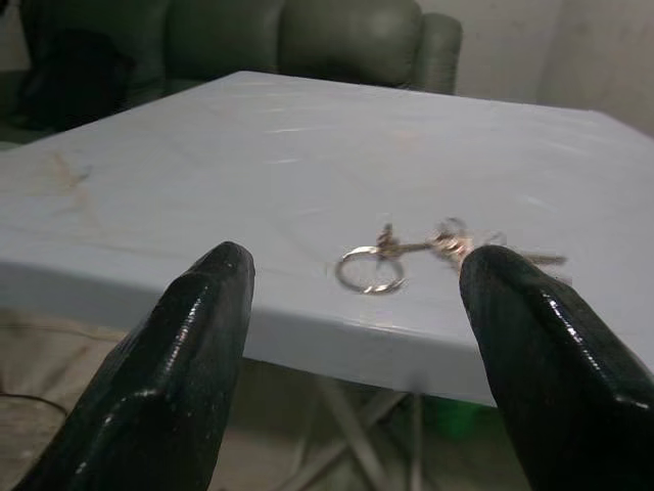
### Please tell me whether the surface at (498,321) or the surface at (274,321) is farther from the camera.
The surface at (274,321)

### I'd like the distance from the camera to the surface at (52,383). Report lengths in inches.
Roughly 39.0 inches

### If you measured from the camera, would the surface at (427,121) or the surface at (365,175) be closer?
The surface at (365,175)

